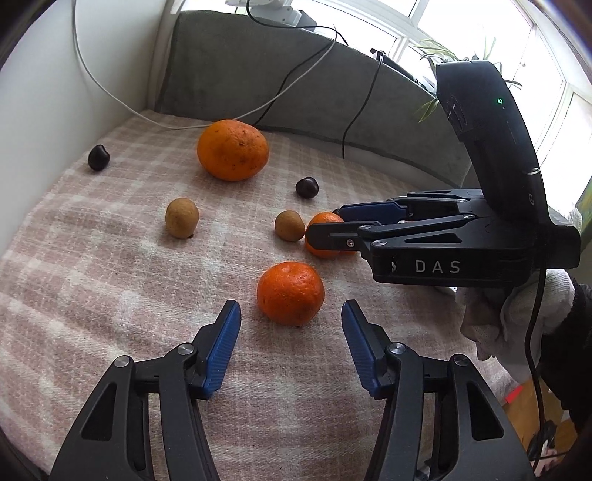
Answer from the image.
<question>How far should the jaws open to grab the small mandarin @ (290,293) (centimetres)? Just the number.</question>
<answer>3.9</answer>
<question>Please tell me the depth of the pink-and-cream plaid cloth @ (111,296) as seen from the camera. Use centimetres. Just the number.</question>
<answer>10.4</answer>
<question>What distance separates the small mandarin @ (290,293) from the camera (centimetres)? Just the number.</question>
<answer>12.1</answer>
